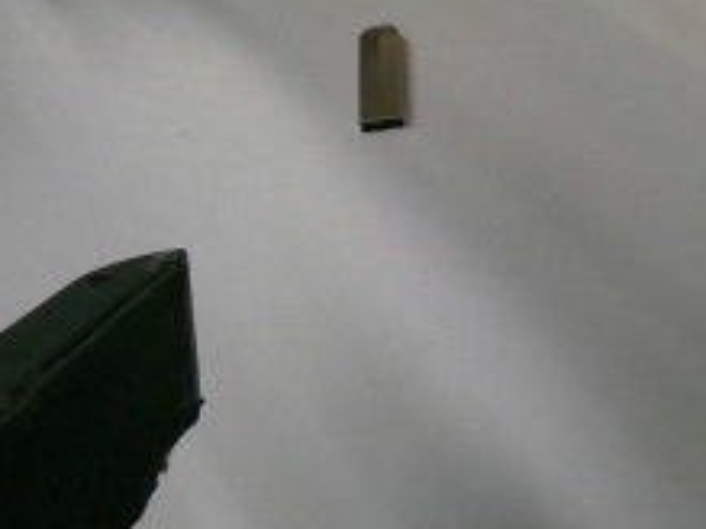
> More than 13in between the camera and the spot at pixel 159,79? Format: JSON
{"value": false}
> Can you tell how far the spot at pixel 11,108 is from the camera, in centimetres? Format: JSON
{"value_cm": 23.4}
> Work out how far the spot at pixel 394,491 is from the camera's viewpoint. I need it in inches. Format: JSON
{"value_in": 5.5}
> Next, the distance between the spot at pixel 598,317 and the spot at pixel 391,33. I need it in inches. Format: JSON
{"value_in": 4.2}
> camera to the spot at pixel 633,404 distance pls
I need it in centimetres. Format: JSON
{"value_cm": 13.5}
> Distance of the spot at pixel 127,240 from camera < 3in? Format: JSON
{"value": false}
